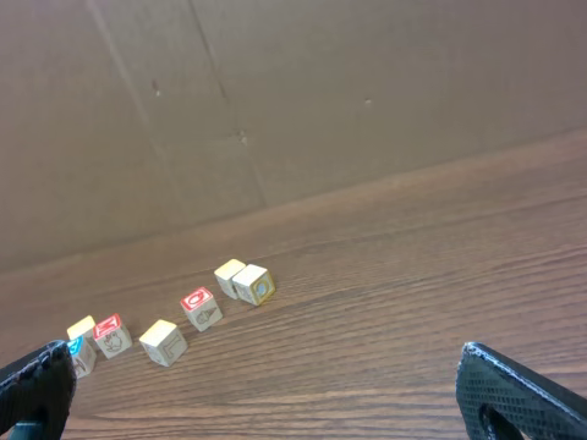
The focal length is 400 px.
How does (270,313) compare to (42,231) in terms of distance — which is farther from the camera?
(42,231)

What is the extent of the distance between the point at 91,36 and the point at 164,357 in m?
0.480

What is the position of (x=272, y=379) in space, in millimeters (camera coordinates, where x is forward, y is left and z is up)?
(334, 19, -134)

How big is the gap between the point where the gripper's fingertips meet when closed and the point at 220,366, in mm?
294

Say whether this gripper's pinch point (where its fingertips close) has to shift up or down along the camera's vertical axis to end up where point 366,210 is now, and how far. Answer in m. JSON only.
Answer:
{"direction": "up", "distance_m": 0.047}

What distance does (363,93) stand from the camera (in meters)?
0.568

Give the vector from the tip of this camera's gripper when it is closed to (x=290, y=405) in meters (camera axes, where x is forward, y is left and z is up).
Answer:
(0.211, -0.005, -0.108)

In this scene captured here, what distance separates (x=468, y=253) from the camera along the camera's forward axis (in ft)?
1.321

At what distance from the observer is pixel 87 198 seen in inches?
27.57

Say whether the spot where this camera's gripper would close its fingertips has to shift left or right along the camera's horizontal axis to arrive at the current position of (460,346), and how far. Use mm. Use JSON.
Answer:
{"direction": "right", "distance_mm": 133}

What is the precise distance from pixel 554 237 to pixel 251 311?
30.1cm

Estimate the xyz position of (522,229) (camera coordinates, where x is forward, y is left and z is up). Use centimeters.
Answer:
(41.0, -22.7, -0.9)

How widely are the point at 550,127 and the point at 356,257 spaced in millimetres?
347

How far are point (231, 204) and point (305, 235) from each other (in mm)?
187

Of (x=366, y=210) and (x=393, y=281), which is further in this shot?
(x=366, y=210)

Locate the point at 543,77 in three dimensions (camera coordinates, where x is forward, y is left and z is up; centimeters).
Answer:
(53.9, -32.5, 18.6)

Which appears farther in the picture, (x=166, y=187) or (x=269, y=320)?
(x=166, y=187)

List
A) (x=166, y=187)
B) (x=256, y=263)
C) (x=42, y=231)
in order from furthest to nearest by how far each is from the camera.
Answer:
(x=42, y=231) → (x=166, y=187) → (x=256, y=263)

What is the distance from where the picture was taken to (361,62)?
551mm

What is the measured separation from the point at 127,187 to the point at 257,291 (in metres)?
0.382

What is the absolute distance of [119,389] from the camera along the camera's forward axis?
375mm

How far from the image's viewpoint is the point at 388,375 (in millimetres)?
305

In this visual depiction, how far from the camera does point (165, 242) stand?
65.5cm

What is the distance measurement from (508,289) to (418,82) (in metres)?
0.323

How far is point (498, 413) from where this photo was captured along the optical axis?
0.273 ft

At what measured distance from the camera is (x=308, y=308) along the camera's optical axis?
40.0 centimetres

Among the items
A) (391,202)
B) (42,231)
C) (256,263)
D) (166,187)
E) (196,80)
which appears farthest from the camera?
(42,231)
